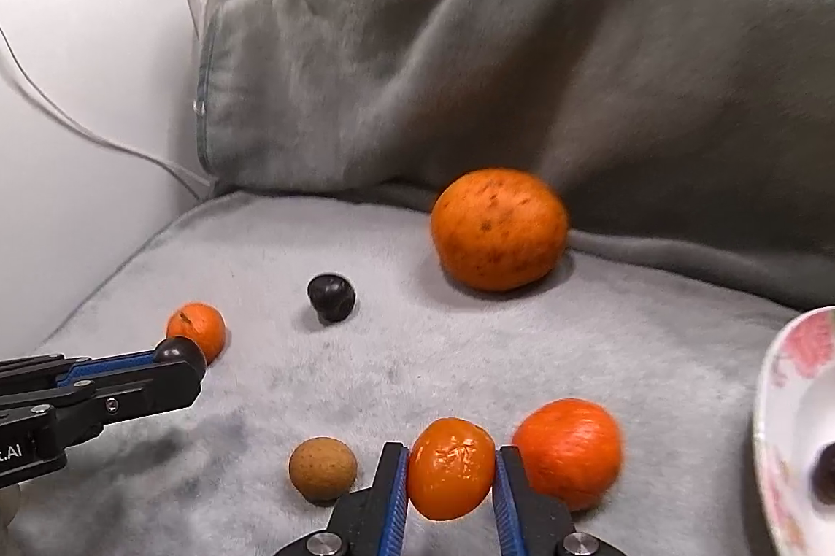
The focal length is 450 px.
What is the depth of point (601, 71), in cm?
19.5
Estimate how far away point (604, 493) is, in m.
0.140
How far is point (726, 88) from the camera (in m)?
0.155
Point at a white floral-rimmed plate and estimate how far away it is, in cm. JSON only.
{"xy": [801, 395], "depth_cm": 14.5}
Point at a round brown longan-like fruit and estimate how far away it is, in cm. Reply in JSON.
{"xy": [322, 468], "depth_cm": 15.8}
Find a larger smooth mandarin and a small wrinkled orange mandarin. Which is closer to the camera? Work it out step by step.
Larger smooth mandarin: pixel (571, 452), depth ≈ 13.6 cm
Small wrinkled orange mandarin: pixel (450, 477), depth ≈ 11.2 cm
Compare the depths: 11.2 < 13.6
Closer to the camera: small wrinkled orange mandarin
